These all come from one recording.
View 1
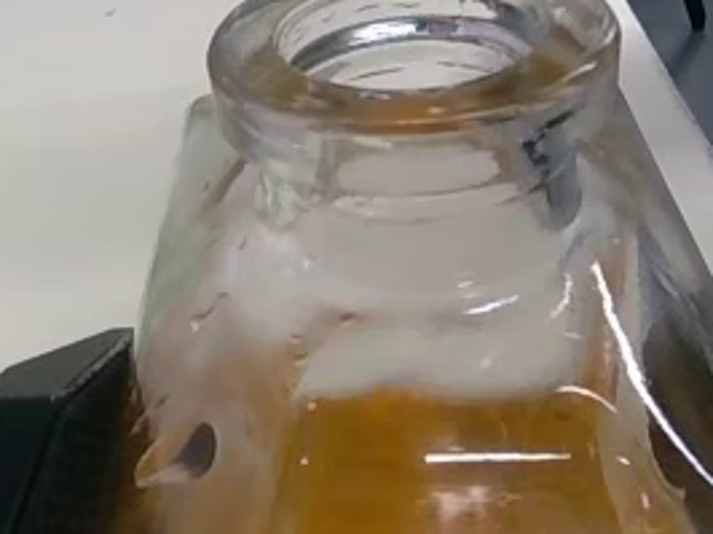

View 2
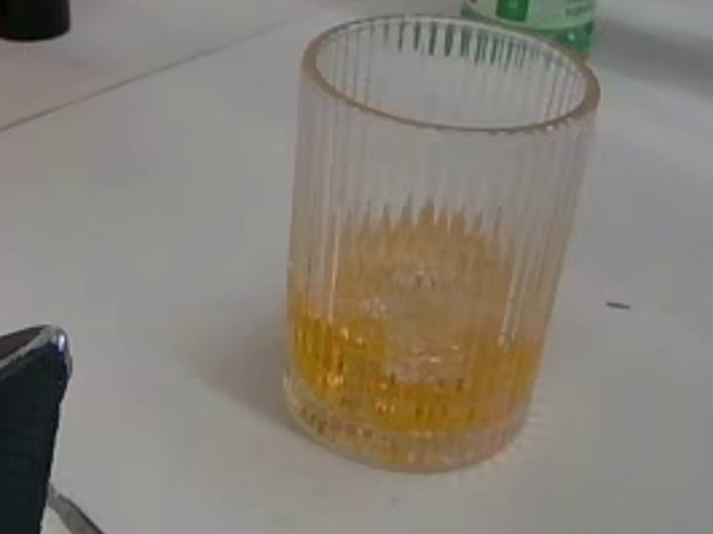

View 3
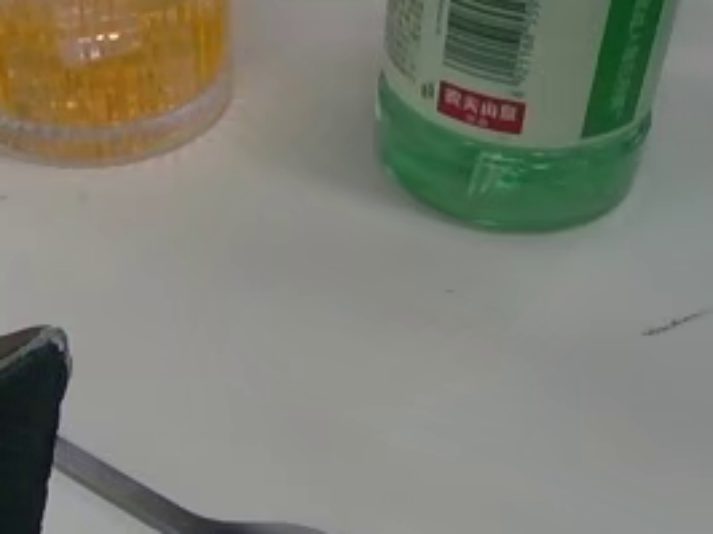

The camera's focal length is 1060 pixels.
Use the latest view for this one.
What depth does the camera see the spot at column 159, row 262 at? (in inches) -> 9
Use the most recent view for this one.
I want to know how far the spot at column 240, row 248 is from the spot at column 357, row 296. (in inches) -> 1
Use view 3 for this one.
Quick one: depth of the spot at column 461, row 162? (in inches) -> 9
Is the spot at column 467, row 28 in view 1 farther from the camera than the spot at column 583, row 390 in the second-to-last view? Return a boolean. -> false
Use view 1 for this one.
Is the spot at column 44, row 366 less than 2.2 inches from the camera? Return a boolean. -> false
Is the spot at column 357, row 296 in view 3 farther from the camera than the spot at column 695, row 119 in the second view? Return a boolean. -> false
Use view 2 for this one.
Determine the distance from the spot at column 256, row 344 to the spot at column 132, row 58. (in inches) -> 8
